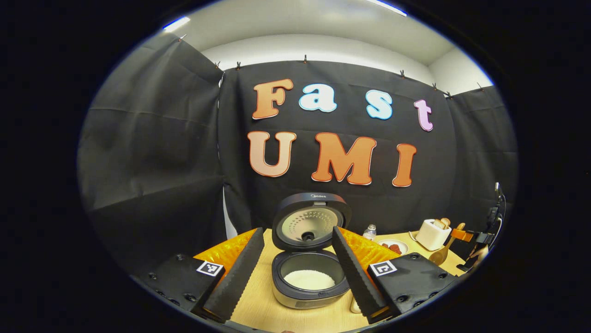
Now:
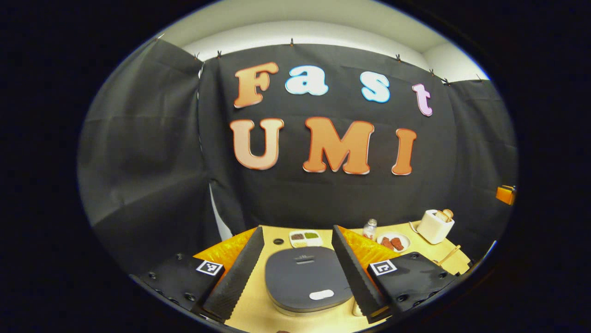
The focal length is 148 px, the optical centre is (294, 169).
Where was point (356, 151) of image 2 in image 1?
[360, 163]
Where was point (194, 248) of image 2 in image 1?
[198, 247]
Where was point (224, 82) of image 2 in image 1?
[243, 94]
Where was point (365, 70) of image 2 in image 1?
[371, 89]
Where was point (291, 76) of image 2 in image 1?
[304, 93]
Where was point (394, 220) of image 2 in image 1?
[393, 229]
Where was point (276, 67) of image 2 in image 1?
[291, 83]
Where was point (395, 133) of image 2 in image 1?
[395, 148]
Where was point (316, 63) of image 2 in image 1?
[327, 81]
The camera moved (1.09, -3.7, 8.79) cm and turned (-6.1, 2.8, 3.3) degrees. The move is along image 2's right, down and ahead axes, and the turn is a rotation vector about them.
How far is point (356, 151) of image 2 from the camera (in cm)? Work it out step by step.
Match in image 1: (360, 163)
Lens distortion: small
Without the rotation = (360, 163) rotated by (6.1, -2.8, -3.3) degrees = (351, 144)
Disparity in y = 144 − 151 = -7 px, too small to triangulate
Depth ≈ 73.2 cm
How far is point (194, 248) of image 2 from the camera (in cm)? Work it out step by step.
Match in image 1: (198, 247)
Lens distortion: too large to triangulate
Depth ≈ 64.6 cm
